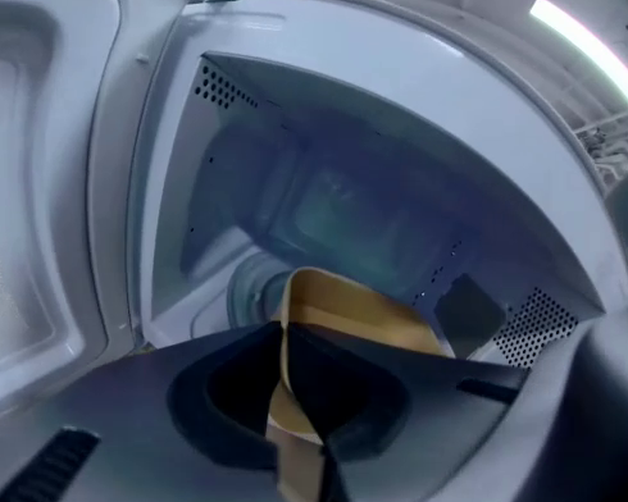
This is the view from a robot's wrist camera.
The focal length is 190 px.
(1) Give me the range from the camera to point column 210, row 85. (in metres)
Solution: 0.061
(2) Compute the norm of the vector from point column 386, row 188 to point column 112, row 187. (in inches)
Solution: 12.6
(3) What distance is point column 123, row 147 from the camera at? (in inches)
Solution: 1.9
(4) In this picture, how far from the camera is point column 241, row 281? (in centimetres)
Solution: 20.4
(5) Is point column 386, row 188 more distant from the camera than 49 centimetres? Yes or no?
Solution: No.
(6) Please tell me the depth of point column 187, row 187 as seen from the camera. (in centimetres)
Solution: 8.7
